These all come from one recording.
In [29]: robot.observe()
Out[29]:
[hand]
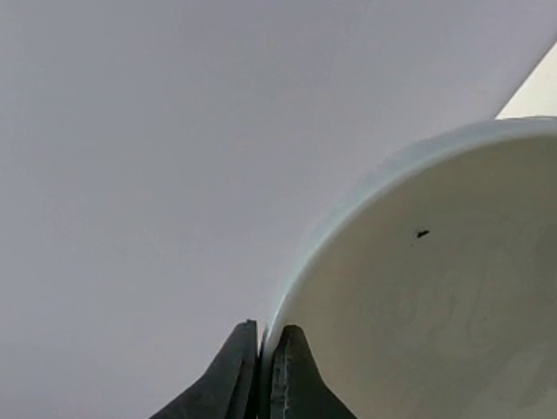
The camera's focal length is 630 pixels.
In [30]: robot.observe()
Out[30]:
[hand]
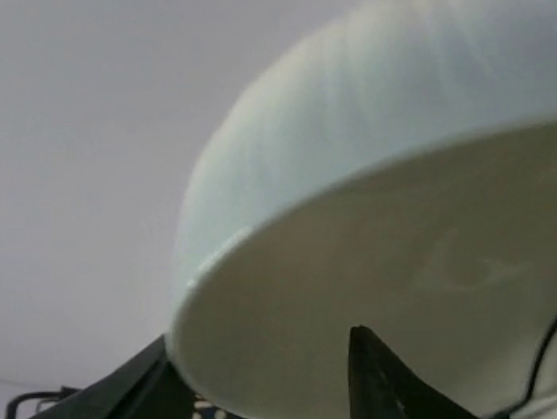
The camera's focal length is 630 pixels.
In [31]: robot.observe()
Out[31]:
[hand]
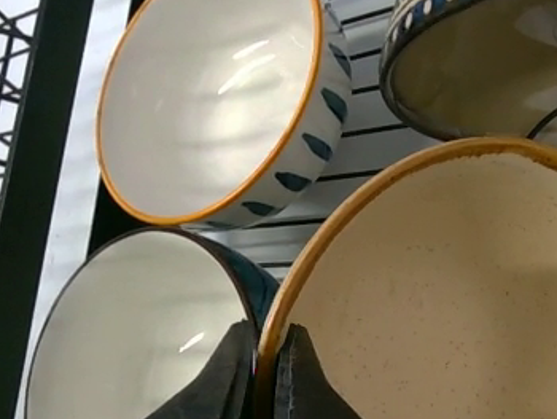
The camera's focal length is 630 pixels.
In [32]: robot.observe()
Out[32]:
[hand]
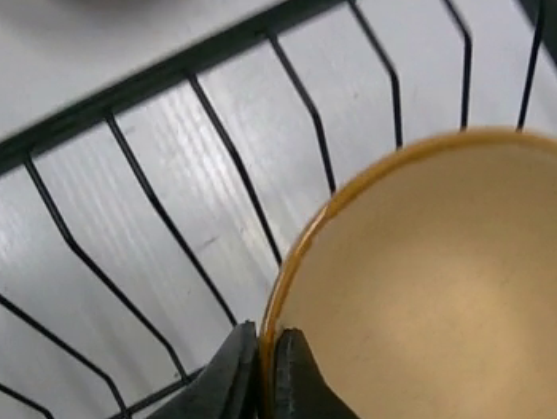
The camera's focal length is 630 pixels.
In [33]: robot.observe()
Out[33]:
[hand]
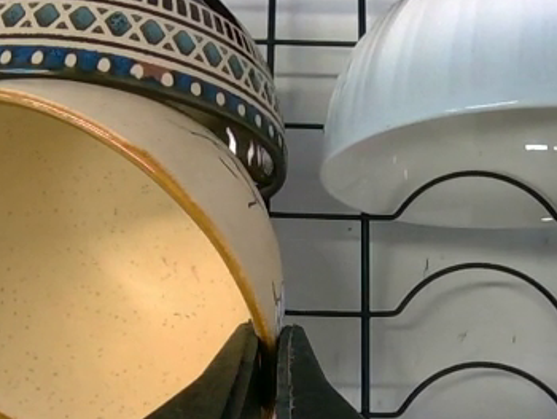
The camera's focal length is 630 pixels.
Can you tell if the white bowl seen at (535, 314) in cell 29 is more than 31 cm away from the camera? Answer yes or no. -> No.
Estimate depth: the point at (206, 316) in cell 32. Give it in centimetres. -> Roughly 28.0 cm.
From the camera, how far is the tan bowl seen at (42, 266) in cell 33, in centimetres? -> Roughly 18.1 cm.
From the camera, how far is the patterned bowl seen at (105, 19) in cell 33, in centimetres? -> Roughly 15.4 cm.
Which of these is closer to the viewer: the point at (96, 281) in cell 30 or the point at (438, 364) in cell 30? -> The point at (438, 364) in cell 30.
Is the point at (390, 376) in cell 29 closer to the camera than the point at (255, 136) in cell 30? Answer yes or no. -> No.
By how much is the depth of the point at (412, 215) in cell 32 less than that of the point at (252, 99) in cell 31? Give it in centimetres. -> 13.4 cm.
